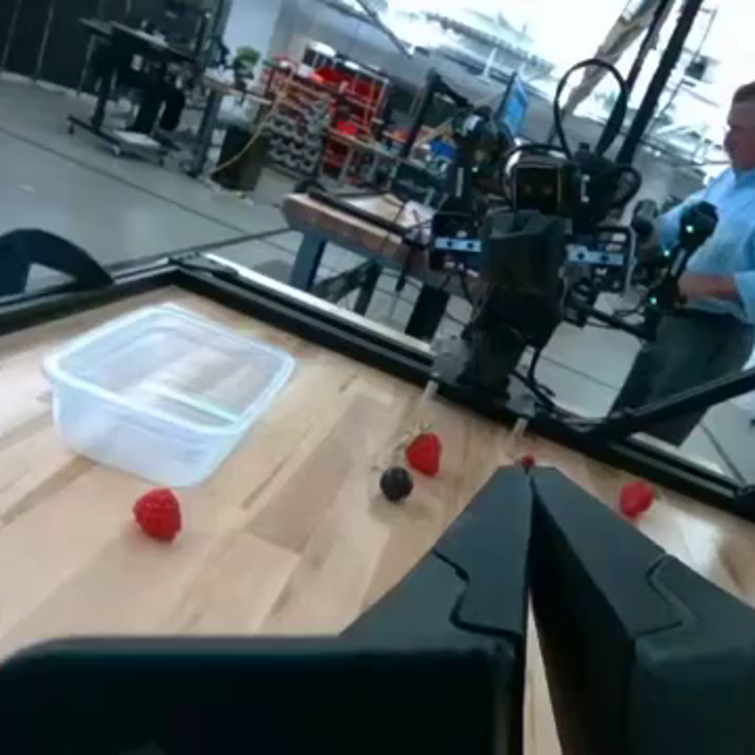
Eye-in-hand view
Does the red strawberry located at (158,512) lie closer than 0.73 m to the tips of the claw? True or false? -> true
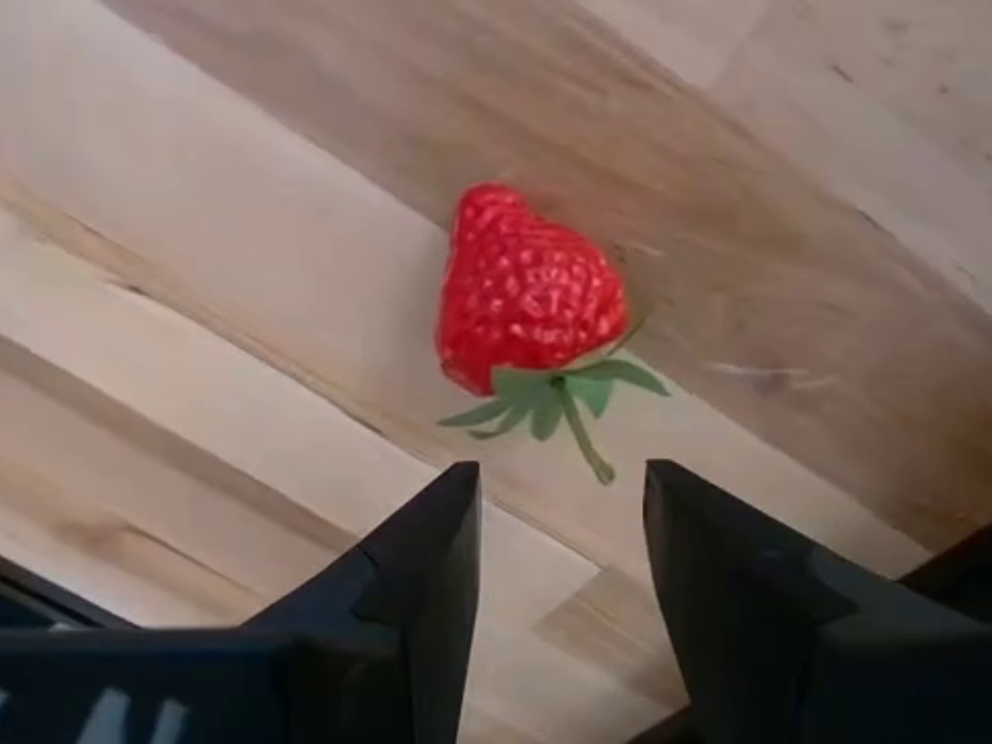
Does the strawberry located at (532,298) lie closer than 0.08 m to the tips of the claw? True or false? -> true
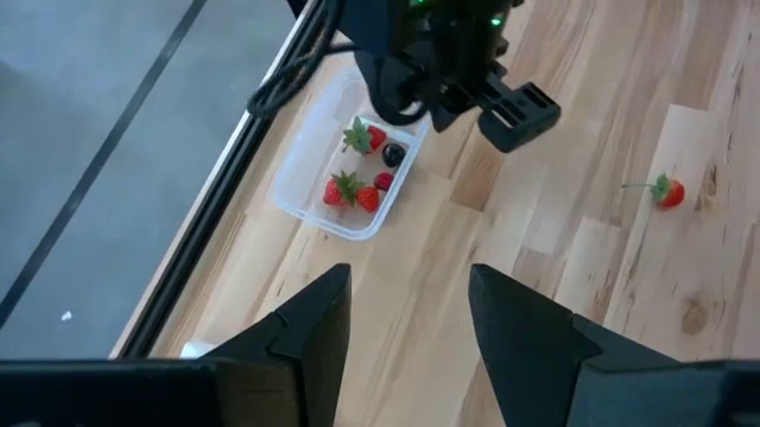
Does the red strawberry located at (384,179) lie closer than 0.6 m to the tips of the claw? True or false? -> true
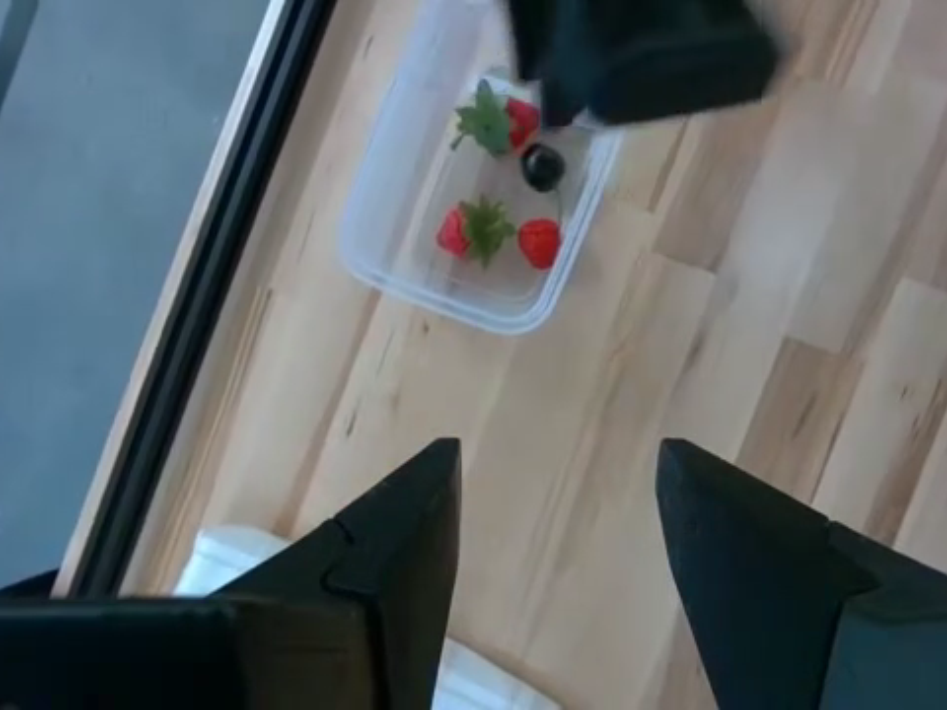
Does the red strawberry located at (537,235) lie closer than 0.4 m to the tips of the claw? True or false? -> true
